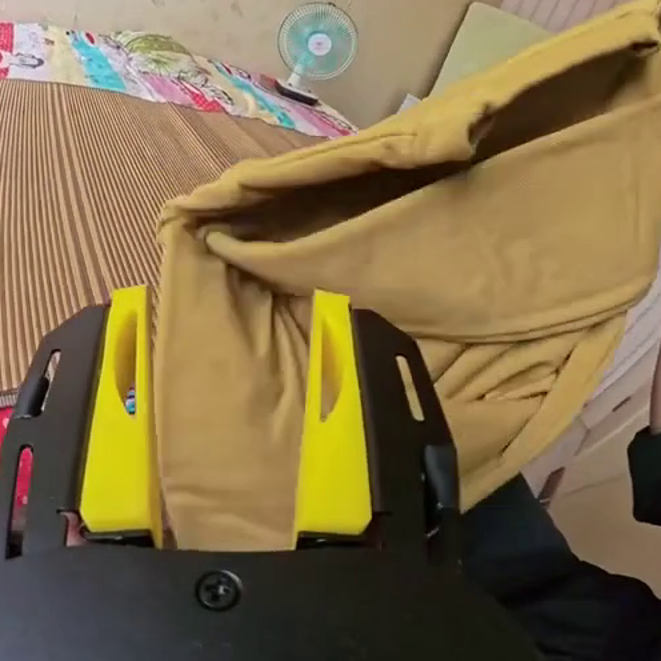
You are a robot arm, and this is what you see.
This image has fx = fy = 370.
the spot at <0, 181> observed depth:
35 cm
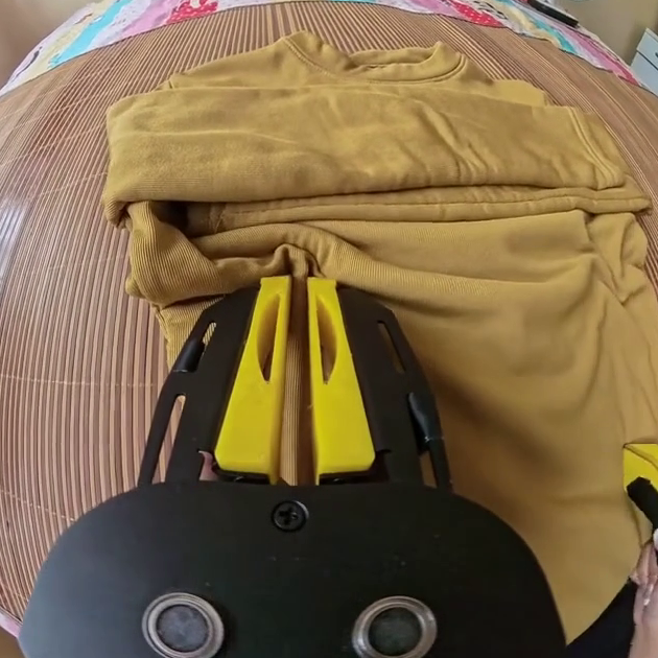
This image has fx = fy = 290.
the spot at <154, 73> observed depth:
24 cm
